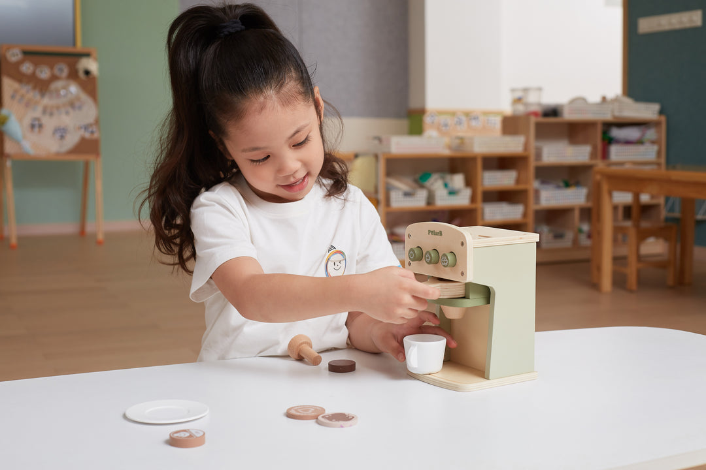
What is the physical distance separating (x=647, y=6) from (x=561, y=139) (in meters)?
1.09

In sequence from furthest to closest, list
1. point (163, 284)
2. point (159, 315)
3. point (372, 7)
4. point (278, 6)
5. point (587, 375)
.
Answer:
1. point (372, 7)
2. point (163, 284)
3. point (159, 315)
4. point (278, 6)
5. point (587, 375)

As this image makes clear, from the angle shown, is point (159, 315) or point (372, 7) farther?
point (372, 7)

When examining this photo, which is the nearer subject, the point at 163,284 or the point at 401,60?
the point at 163,284

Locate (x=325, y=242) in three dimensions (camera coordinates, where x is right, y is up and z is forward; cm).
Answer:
(-4, -1, 105)

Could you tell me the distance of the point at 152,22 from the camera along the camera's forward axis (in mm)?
5957

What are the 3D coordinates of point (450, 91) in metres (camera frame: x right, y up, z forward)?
(0.88, 1.31, 6.48)

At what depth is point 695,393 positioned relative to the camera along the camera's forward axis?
72 cm

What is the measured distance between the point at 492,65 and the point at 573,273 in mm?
3020

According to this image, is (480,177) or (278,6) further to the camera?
(480,177)

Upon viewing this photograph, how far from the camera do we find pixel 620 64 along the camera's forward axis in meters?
7.75

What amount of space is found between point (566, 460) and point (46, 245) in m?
5.24

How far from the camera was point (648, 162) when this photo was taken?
189 inches

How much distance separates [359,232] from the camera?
108cm

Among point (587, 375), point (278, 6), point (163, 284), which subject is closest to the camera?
point (587, 375)

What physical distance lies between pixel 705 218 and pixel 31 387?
15.0 feet

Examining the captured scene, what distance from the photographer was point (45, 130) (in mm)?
5387

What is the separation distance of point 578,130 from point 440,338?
4.33 m

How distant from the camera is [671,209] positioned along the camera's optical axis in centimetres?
496

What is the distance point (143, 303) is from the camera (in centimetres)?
345

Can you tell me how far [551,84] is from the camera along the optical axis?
7.30 m

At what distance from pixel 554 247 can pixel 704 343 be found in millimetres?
3799

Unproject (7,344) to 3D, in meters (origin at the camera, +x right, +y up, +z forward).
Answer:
(-1.32, -0.42, 2.71)
